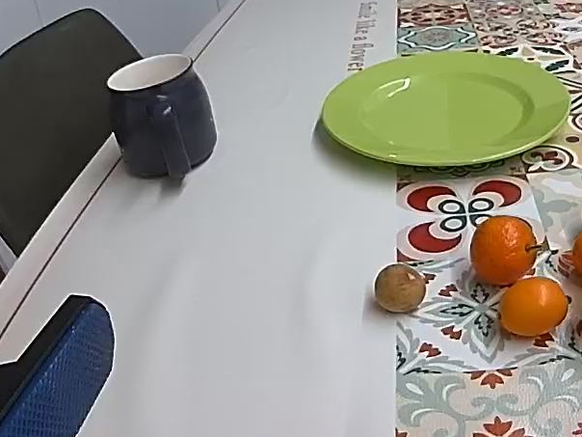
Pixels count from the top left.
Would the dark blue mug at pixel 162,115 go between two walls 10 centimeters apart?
yes
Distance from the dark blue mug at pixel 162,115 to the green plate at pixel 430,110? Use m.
0.236 meters
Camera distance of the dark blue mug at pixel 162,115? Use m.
0.446 meters
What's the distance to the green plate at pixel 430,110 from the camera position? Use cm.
53.5 centimeters
